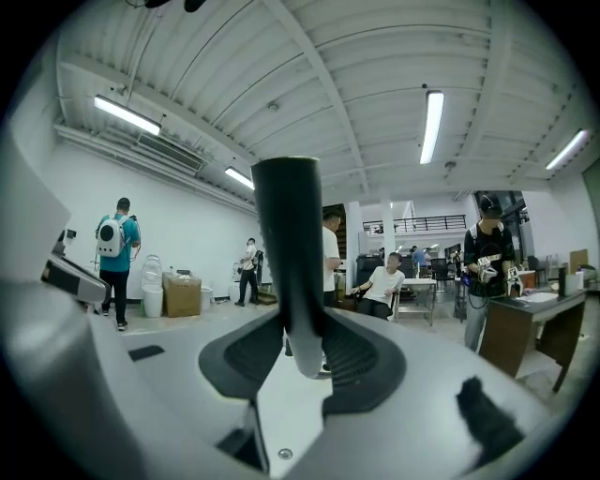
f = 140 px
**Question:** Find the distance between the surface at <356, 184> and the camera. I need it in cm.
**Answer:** 311.0 cm.

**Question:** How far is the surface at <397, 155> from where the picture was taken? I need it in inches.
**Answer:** 79.7 in.

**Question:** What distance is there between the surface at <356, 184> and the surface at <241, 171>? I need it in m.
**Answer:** 2.647 m.

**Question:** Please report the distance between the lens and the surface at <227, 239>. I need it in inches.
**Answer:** 142.6 in.

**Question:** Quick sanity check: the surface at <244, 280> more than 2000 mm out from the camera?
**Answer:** Yes.

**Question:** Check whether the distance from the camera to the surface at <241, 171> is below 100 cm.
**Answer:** No.

